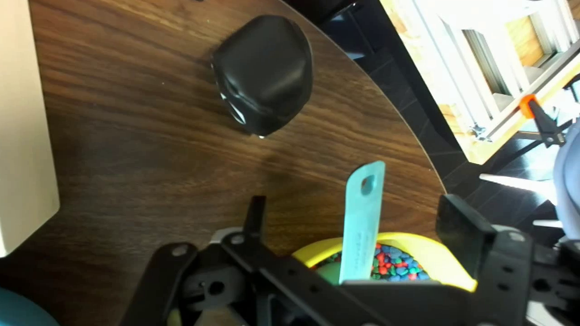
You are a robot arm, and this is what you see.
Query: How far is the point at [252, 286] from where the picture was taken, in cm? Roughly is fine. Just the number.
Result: 10
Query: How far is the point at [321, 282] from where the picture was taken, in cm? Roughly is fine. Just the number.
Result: 9
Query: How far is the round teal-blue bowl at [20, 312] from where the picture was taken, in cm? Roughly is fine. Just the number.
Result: 17
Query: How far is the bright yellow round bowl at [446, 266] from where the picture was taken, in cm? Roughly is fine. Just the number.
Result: 21
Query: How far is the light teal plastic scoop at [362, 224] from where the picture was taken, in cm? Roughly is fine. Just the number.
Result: 15
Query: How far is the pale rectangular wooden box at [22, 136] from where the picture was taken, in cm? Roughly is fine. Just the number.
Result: 15
